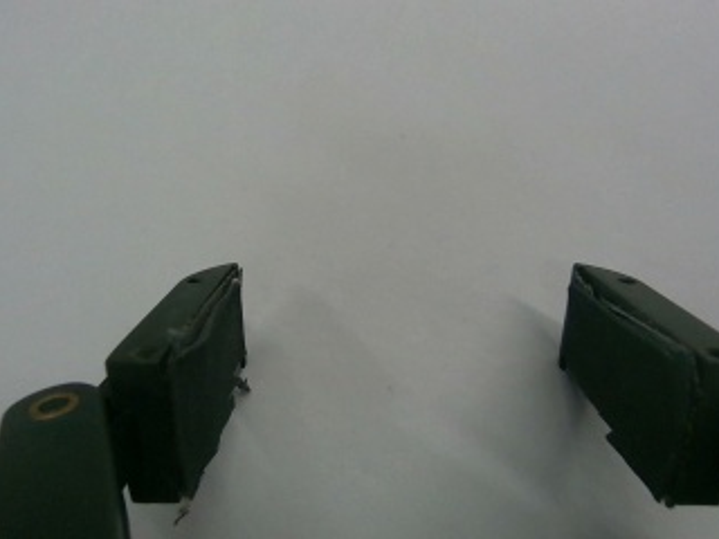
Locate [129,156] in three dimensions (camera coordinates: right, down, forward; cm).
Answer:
(-6.5, -3.2, 13.9)

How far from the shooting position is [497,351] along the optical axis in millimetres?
110

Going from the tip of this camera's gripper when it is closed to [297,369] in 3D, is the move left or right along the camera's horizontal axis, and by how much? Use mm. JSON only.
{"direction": "left", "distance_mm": 23}

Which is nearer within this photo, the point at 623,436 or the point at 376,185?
the point at 623,436

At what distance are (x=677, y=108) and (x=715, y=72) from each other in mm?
24

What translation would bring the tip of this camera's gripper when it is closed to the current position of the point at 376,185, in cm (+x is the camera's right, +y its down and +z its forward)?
(-0.5, -2.9, 2.0)

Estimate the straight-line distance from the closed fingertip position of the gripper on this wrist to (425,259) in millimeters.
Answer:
14

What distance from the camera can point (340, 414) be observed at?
0.342 feet

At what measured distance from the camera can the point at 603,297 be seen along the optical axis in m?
0.08

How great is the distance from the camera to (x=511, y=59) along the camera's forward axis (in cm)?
15.6

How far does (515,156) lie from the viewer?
5.38 inches

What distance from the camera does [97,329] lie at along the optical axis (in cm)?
11.4

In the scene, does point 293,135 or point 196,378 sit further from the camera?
point 293,135

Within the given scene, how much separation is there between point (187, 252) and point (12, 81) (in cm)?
9.2

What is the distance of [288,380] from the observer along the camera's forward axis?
108 mm

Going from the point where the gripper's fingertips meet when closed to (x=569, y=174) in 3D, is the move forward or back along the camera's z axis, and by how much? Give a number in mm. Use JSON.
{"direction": "forward", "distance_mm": 21}

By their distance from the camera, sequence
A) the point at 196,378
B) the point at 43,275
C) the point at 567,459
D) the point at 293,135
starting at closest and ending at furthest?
the point at 196,378, the point at 567,459, the point at 43,275, the point at 293,135

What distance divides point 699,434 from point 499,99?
11.1 cm

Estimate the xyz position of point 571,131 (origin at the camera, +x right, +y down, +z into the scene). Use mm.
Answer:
(62, -40, 141)

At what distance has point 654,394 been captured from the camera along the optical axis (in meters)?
0.07

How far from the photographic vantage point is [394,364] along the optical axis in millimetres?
109

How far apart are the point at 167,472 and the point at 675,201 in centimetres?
13.5

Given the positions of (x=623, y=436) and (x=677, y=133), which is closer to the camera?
(x=623, y=436)

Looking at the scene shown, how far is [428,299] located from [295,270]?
3.3cm

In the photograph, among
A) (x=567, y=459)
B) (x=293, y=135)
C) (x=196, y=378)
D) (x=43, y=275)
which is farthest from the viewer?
(x=293, y=135)

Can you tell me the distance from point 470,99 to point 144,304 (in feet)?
0.35

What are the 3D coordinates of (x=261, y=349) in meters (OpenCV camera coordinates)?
(-0.022, 0.018, 0.111)
